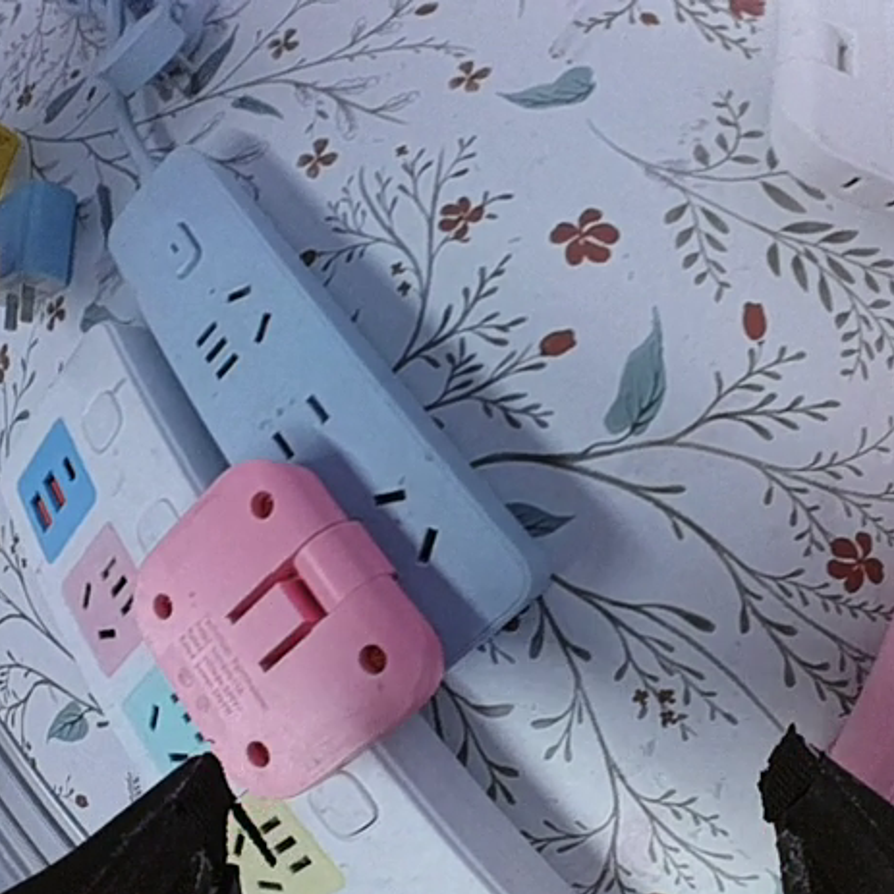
In the image, does the pale blue power strip located at 284,381 appear up or down from the pink plastic plug located at 284,632?
a: down
b: up
b
For the white adapter located at 877,124 to end up at the pale blue power strip located at 284,381, does it shift right or left?
a: right
b: left
b
Moving the pink plastic plug located at 284,632 horizontally to reach the white adapter located at 877,124: right or left?
a: left
b: right
b
